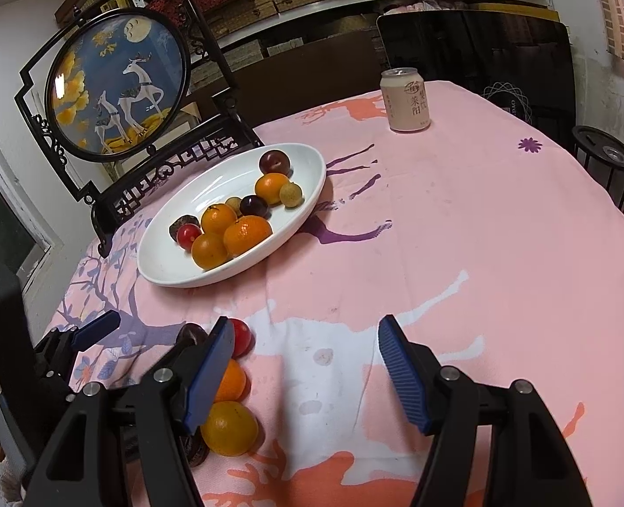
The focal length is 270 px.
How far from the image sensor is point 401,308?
0.580 ft

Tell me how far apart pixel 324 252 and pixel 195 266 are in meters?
0.143

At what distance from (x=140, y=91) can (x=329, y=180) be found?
39.3 cm

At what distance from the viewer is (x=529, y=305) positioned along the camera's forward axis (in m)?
0.136

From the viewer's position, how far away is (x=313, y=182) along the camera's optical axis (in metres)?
0.287

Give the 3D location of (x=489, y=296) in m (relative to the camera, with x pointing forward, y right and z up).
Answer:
(0.154, 0.121, -0.030)

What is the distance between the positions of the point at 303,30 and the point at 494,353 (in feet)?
4.159

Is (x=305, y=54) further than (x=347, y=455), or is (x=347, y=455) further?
(x=305, y=54)

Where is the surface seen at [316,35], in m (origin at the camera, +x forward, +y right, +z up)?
(0.886, 0.022, 0.936)

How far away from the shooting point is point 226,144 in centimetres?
48.8

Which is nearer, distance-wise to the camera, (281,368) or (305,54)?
(281,368)

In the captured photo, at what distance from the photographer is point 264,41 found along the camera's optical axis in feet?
2.949

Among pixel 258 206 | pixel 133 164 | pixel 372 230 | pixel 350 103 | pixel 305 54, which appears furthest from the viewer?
pixel 133 164

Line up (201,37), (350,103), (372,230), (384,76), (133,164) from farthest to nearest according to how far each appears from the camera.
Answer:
(133,164) > (350,103) > (201,37) > (384,76) > (372,230)

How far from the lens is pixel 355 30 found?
806 mm

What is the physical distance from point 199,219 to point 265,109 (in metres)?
0.913

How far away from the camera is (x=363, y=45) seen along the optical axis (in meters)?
0.833

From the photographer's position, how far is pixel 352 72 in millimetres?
916

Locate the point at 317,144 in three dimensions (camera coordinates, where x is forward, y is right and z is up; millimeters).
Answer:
(403, 10, 171)

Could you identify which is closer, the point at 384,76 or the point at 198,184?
the point at 384,76

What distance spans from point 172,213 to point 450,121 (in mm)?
439

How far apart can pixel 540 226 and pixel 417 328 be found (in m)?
0.143

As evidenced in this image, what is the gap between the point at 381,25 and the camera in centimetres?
71.7
